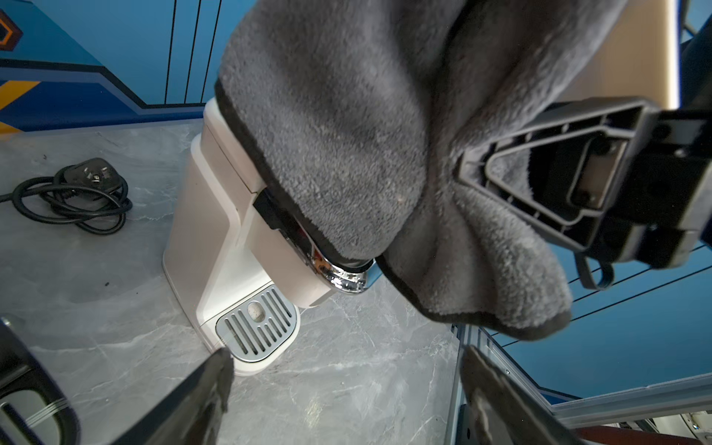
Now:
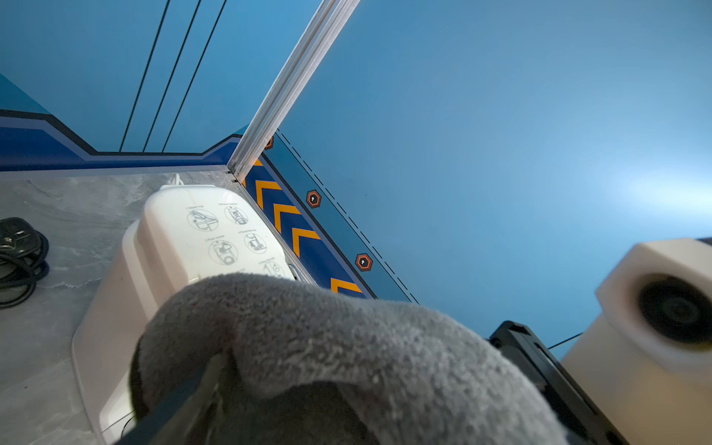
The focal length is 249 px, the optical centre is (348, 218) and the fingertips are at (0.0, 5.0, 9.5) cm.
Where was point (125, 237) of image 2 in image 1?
[192, 147]
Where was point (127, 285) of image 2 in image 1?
[202, 187]
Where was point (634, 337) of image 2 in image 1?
out of view
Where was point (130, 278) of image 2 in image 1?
[203, 179]
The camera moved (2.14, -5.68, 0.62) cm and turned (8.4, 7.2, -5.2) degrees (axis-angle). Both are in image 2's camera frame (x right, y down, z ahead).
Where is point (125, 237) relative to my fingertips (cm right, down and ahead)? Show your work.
Same point in image 1: (192, 147)
Lens distortion: small, but non-square pixels can throw off triangulation
Depth by eye ≈ 20.6 cm
Right of the camera ≈ -18.4 cm
Down from the camera ≈ 1.4 cm
From the fingertips = (right, down, depth) - fingertips = (-18.4, 1.4, 20.6) - (0.0, 5.0, 9.5) = (-18.4, -3.6, 11.1) cm
Between the fingers? no
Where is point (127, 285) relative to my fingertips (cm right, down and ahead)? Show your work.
Same point in image 1: (202, 187)
Lens distortion: small, but non-square pixels can throw off triangulation
Depth by eye ≈ 19.8 cm
Right of the camera ≈ -17.6 cm
Down from the camera ≈ 5.0 cm
From the fingertips = (right, down, depth) - fingertips = (-17.6, 5.0, 19.8) - (0.0, 5.0, 9.5) = (-17.6, 0.0, 10.3) cm
Between the fingers? no
